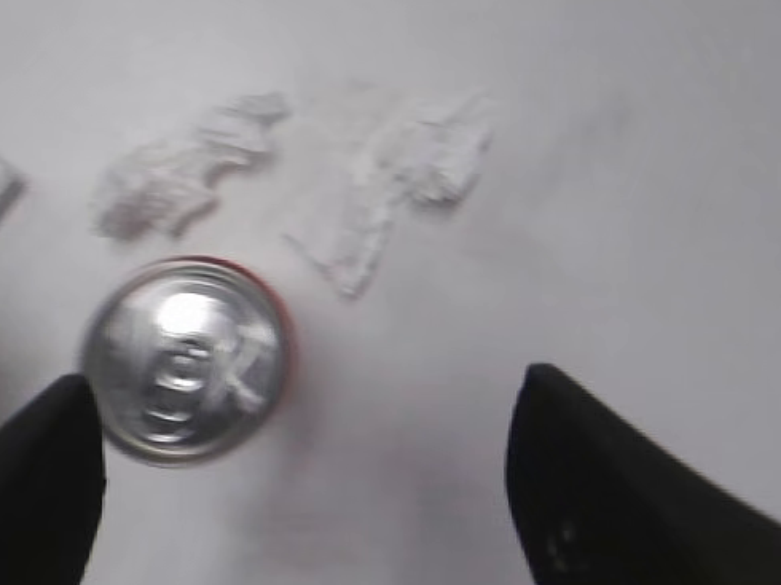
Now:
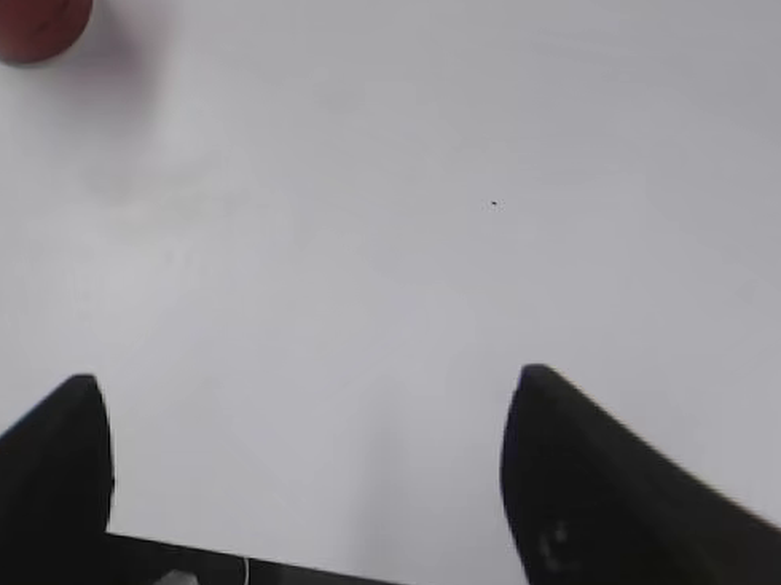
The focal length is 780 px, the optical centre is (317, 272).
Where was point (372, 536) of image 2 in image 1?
out of view
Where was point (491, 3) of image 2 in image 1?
hidden
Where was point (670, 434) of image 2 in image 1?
out of view
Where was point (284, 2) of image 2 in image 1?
[453, 401]
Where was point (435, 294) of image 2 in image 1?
out of view
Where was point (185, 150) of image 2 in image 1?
[324, 513]
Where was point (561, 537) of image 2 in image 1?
on the gripper
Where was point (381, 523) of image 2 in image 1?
out of view
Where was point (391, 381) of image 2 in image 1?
out of view
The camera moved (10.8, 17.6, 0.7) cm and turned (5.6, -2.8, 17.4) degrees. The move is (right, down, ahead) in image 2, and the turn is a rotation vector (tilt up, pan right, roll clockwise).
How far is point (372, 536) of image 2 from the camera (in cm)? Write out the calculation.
Match in image 1: out of view, so can't triangulate
Depth ≈ 29.4 cm
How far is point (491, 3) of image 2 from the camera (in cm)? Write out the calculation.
Match in image 1: hidden, so can't triangulate
Depth ≈ 32.0 cm
